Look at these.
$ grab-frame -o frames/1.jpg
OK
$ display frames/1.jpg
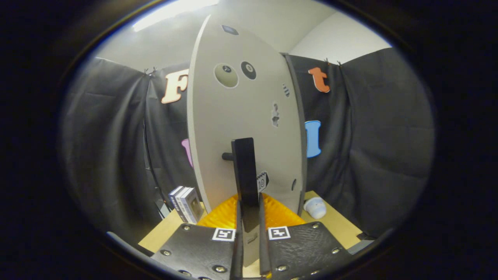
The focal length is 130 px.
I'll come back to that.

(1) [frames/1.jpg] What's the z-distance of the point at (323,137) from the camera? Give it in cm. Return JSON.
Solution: {"answer_cm": 35.7}
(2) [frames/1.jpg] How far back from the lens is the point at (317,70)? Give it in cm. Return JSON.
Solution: {"answer_cm": 33.0}
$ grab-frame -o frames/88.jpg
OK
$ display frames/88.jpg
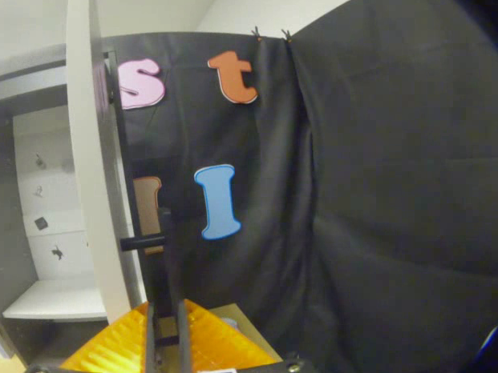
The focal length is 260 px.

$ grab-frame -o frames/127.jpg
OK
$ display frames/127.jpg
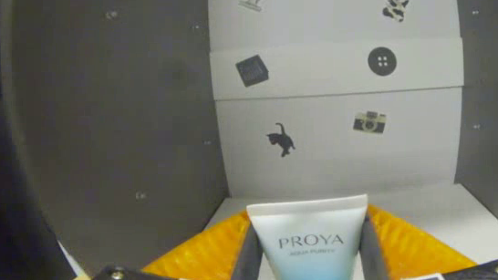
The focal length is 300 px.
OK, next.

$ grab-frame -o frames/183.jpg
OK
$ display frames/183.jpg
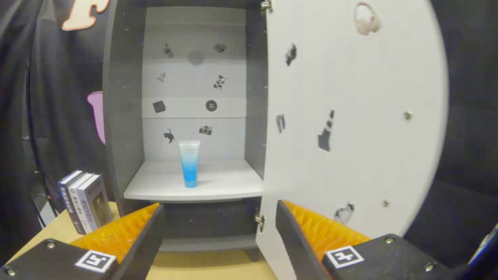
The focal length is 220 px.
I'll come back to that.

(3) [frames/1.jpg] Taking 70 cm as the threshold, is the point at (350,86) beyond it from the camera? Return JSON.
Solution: {"answer": false}
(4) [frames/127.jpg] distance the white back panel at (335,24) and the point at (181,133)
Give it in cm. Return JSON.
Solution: {"answer_cm": 7.7}
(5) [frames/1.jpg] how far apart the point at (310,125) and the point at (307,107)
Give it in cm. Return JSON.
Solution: {"answer_cm": 6.0}
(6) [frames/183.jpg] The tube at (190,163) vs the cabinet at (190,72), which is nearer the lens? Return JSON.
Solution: {"answer": "tube"}
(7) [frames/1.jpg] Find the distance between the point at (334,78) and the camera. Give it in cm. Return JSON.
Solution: {"answer_cm": 33.9}
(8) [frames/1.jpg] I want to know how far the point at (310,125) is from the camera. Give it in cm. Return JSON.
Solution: {"answer_cm": 34.2}
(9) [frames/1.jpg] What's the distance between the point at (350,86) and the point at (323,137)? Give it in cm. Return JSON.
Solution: {"answer_cm": 27.5}
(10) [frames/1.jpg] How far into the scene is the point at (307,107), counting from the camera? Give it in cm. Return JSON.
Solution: {"answer_cm": 33.5}
